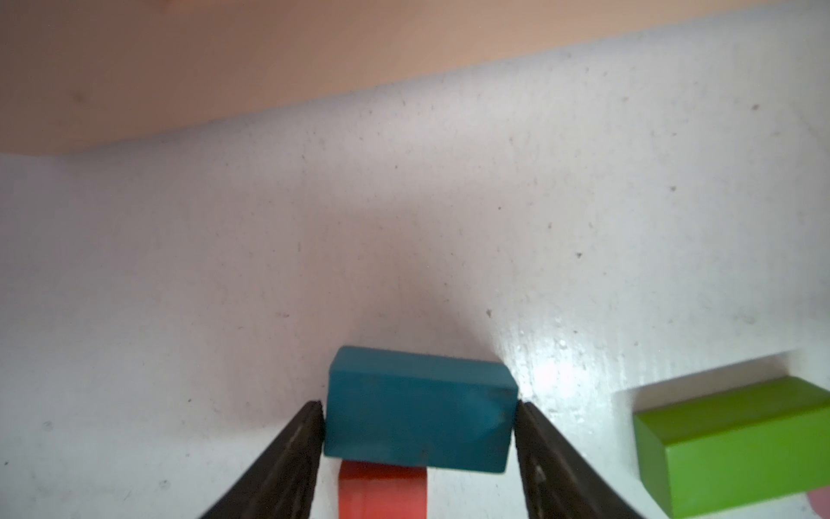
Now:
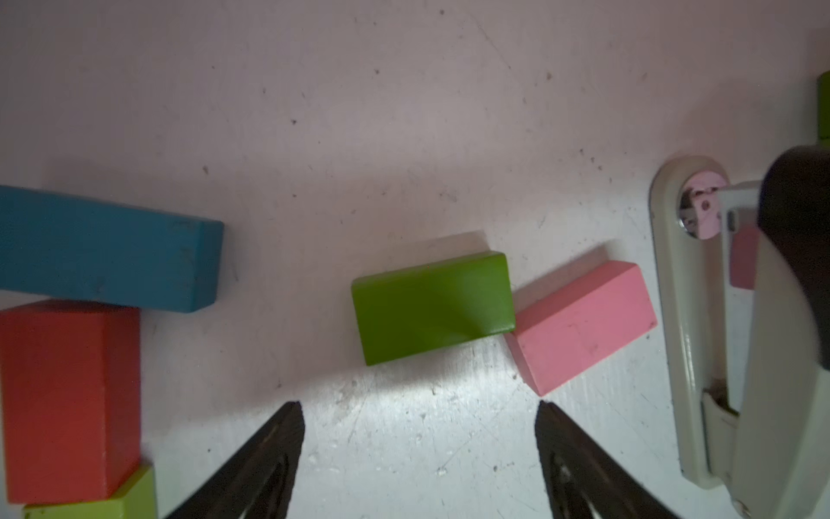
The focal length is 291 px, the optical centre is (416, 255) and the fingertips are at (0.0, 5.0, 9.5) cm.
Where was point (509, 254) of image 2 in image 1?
[816, 382]
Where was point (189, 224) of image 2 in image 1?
[507, 391]
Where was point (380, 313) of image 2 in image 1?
[696, 470]
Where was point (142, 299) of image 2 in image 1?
[459, 462]
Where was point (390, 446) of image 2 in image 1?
out of view
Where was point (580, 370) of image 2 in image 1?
out of view
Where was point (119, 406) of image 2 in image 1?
out of view
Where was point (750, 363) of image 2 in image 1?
out of view
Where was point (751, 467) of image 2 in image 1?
out of view
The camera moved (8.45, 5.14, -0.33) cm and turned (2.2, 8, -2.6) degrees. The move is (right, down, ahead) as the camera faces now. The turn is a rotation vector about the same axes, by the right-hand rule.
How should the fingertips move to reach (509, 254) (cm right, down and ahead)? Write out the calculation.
Match in image 1: (816, 382)
Lens distortion: small
Without the rotation = (816, 382) rotated by (-2.2, -8, 2.6) degrees = (717, 389)
Parallax in x = 717 - 509 = 208 px
Pixels from centre = 717 - 416 = 301 px
Depth = (focal length * move right - pixels from centre * move ahead) / parallax = (291 * 8.45 - 301 * (-0.33)) / 208 = (2458.95 - (-99.33)) / 208 = 2558.28 / 208 = 12.3 cm
Right of the camera = (x - centre x) * depth / focal length = (509 - 416) * 12.3 / 291 = 3.9 cm
Down from the camera = (y - centre y) * depth / focal length = (254 - 255) * 12.3 / 291 = 0.0 cm
From the fingertips = (right, down, depth) - fingertips = (3.9, 0.0, 12.3) - (0.0, 5.0, 9.5) = (3.9, -5.0, 2.8) cm
Between the fingers? no
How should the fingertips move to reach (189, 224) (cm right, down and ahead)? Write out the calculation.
Match in image 1: (507, 391)
Lens distortion: small
Without the rotation = (507, 391) rotated by (-2.2, -8, 2.6) degrees = (459, 403)
Parallax in x = 459 - 189 = 270 px
Pixels from centre = 459 - 416 = 43 px
Depth = (focal length * move right - pixels from centre * move ahead) / parallax = (291 * 8.45 - 43 * (-0.33)) / 270 = (2458.95 - (-14.19)) / 270 = 2473.14 / 270 = 9.2 cm
Right of the camera = (x - centre x) * depth / focal length = (189 - 416) * 9.2 / 291 = -7.2 cm
Down from the camera = (y - centre y) * depth / focal length = (224 - 255) * 9.2 / 291 = -1.0 cm
From the fingertips = (right, down, depth) - fingertips = (-7.2, -1.0, 9.2) - (0.0, 5.0, 9.5) = (-7.2, -6.0, -0.3) cm
Between the fingers? no
